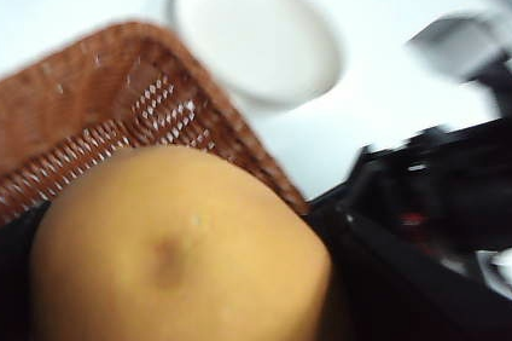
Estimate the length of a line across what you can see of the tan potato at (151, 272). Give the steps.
Real size ≈ 5.7 cm
Opposite edges: (30, 272), (331, 272)
Size in pixels = 331 - 30 = 301 px
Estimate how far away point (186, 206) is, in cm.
9.7
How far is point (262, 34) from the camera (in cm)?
63.3
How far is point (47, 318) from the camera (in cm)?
9.5
